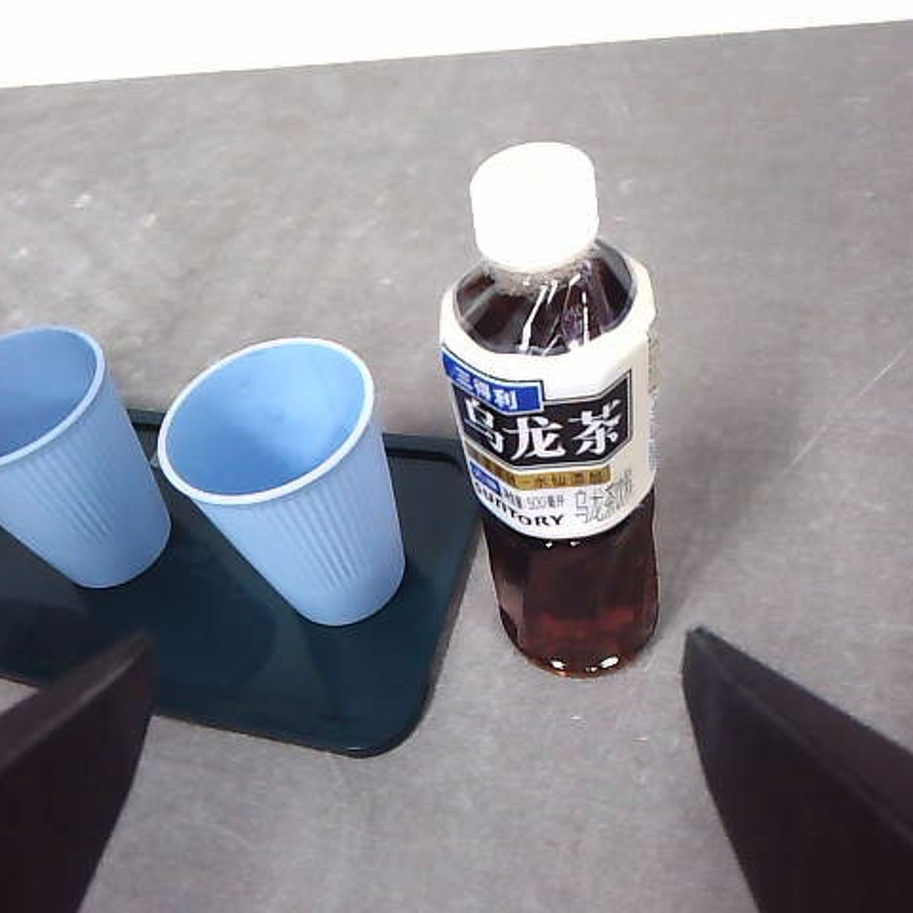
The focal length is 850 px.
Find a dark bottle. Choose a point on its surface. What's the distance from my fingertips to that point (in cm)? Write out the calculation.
Where the fingertips would meet: pixel (425, 659), depth ≈ 12.3 cm
Dark bottle: pixel (548, 322), depth ≈ 21.9 cm
Forward = object depth − fingertip depth = 21.9 − 12.3 = 9.6 cm
Right of the fingertips ≈ 3.2 cm
Down from the fingertips ≈ -6.3 cm
Total distance = √(forward² + right² + down²) = √(9.6² + 3.2² + (-6.3)²) = 11.9 cm
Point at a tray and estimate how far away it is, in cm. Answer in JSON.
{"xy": [248, 666], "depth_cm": 37.2}
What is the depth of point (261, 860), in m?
0.323
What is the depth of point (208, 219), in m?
0.627
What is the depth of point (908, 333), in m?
0.427
